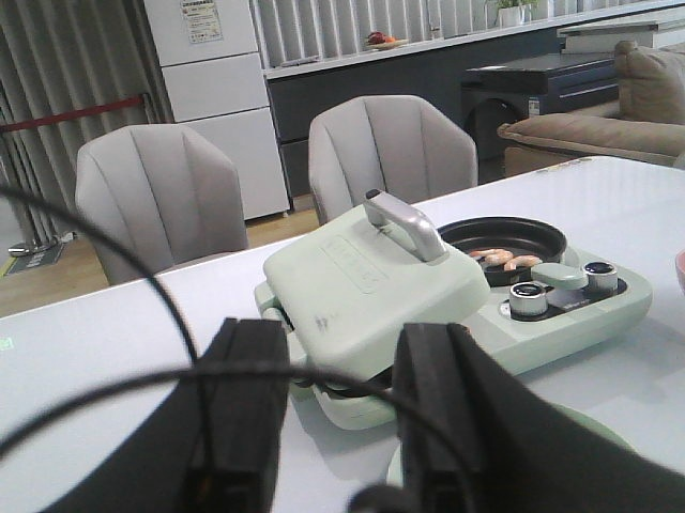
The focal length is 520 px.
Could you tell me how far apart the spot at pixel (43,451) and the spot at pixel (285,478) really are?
0.258 meters or so.
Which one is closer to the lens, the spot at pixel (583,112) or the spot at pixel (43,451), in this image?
Should be the spot at pixel (43,451).
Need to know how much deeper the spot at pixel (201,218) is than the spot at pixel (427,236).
Just about 1.278 meters.
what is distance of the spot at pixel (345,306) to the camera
Approximately 0.466 meters.
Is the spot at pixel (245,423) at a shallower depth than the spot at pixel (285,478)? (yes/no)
yes
